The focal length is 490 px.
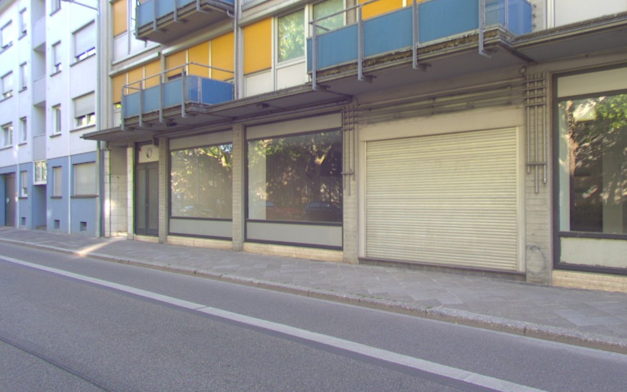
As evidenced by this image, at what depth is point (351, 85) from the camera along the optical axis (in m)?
9.50

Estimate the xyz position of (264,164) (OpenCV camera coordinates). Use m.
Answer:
(-1.36, -0.86, 13.63)

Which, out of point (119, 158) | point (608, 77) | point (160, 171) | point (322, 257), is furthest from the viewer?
point (119, 158)

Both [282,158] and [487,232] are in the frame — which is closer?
[487,232]

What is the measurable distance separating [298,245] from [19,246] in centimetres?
1287

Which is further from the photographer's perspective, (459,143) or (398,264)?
(398,264)

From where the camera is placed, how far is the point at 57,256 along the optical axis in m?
15.0

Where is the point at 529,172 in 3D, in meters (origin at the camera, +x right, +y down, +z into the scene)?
(3.56, -0.38, 7.86)

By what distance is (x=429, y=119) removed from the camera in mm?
9243

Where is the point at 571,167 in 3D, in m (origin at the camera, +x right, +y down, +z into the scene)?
(4.30, -0.46, 7.93)

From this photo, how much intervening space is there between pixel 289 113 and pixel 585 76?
6529mm

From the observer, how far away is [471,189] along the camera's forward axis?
8.67 metres

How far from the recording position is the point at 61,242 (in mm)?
18392

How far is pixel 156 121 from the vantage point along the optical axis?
13644mm

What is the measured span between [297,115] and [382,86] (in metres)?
2.70

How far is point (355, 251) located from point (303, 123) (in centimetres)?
331

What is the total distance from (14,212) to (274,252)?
22518 mm

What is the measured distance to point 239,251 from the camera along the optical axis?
43.3ft

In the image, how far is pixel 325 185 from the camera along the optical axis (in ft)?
70.3

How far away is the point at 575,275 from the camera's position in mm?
7395

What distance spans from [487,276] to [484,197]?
1346 millimetres

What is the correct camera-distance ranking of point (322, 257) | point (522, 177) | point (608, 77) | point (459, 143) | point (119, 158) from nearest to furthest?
point (608, 77)
point (522, 177)
point (459, 143)
point (322, 257)
point (119, 158)

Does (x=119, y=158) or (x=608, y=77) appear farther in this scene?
(x=119, y=158)
